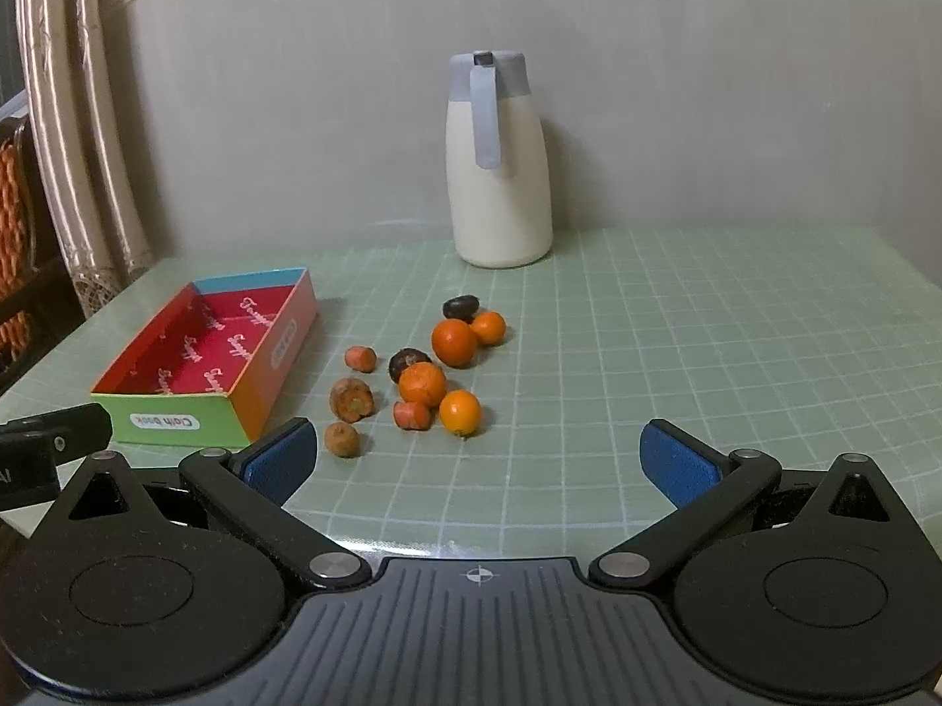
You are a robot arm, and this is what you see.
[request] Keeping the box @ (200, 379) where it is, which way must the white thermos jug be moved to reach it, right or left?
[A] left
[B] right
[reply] A
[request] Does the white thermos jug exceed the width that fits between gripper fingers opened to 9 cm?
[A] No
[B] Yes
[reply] B
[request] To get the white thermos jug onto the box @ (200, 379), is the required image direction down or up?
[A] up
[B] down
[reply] B
